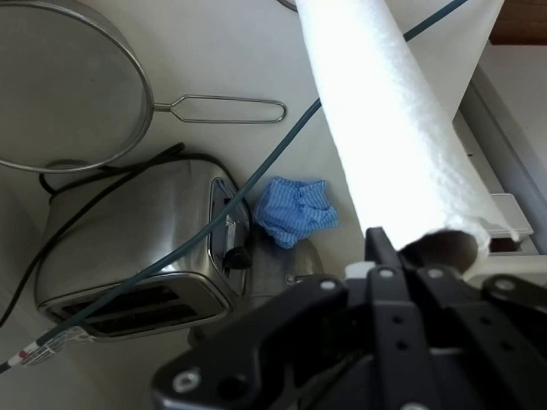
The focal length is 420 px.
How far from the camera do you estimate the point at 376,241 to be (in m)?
0.151

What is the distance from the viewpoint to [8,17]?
1.399ft

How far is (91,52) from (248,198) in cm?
29.1

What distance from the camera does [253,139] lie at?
56.5 cm

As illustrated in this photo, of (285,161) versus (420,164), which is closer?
(420,164)

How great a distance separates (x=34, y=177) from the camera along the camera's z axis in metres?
0.599

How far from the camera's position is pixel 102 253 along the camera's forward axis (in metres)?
0.513

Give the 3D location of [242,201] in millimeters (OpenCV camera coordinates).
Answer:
(-45, -5, 630)

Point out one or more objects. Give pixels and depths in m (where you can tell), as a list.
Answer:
- strainer (145,109): 0.484 m
- blue cloth (295,209): 0.623 m
- cable (264,165)
- toaster (133,228): 0.520 m

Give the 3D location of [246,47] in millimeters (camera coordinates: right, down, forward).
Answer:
(-29, -174, 468)

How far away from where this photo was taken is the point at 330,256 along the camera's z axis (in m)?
0.802

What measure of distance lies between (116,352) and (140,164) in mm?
570

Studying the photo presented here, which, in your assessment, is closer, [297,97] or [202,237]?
[202,237]

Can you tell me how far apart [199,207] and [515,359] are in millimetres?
469

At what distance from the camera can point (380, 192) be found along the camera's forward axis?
0.163m

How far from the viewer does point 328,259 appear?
80.9cm

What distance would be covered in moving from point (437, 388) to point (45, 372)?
2.733ft

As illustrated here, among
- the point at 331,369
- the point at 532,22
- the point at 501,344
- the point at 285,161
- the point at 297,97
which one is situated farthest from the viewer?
the point at 532,22
